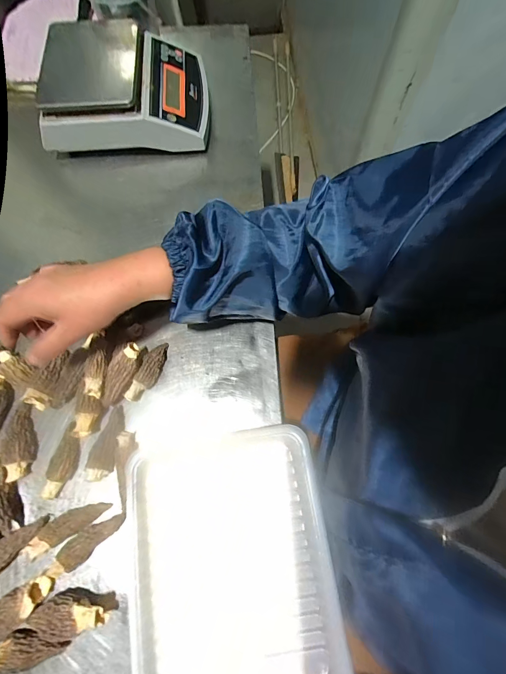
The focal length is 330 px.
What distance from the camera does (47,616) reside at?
0.328m

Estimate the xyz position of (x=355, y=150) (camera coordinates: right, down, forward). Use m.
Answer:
(0.363, -0.661, 1.175)

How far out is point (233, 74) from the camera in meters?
0.684

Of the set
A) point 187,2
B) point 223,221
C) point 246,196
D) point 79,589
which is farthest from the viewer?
point 187,2

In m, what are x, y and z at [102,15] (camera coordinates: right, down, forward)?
(-0.234, -0.499, 0.513)

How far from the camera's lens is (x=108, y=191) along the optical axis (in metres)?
0.579

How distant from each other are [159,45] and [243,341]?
1.636 feet

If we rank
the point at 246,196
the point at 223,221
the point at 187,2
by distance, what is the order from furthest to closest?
the point at 187,2 → the point at 246,196 → the point at 223,221

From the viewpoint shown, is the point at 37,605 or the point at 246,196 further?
the point at 246,196

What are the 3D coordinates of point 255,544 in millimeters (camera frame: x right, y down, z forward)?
(3, 232, 369)

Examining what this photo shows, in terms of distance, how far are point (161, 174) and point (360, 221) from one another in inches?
16.39

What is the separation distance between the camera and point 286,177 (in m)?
1.295

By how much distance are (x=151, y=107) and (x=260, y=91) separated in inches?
40.67

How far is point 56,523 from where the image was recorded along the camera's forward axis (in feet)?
1.170

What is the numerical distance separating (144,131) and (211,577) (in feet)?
1.958

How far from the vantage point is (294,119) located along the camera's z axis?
1324mm

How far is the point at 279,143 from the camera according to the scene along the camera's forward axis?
1.318 m

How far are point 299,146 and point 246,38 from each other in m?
0.782

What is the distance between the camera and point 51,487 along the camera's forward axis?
0.368 meters

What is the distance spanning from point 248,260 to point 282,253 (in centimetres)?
3.7

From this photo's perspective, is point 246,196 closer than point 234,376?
No

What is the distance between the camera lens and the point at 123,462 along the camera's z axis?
0.372m

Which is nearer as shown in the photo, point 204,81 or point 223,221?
point 223,221
